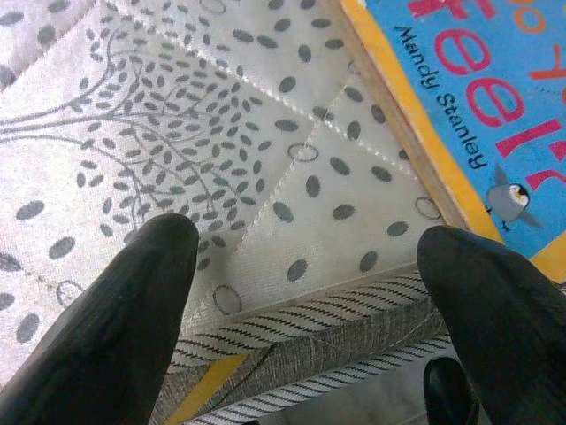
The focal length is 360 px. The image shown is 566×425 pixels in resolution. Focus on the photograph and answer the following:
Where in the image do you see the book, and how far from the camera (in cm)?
(478, 81), 15.1 cm

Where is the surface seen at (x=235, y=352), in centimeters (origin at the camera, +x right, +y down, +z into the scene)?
(-1.6, 4.4, 11.2)

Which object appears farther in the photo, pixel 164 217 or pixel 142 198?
pixel 142 198

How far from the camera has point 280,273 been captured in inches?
4.71

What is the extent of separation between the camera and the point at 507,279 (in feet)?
0.222

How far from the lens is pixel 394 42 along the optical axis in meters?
0.151

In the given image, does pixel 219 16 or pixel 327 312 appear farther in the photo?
pixel 219 16

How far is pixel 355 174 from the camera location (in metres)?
0.135

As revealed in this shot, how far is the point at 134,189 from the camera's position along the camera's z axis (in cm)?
12.2

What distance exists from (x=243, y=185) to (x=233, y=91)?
0.128 feet

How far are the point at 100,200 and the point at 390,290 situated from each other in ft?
0.338

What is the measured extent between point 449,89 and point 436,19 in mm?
35

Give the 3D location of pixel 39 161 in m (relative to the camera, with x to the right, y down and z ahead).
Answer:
(-0.083, -0.017, 0.121)

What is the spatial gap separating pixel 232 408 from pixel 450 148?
0.421 feet

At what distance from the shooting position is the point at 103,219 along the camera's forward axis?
118 mm

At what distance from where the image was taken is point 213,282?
4.57 inches

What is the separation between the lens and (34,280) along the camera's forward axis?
11.0cm
